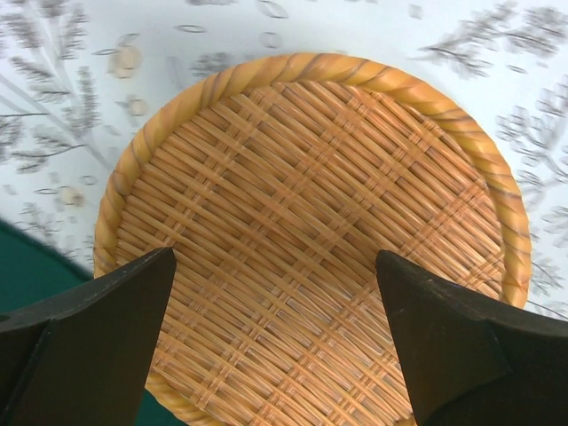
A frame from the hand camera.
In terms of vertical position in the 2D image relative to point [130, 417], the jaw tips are further up.
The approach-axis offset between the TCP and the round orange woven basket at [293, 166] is 26 millimeters.
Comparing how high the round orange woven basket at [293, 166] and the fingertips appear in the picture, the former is higher.
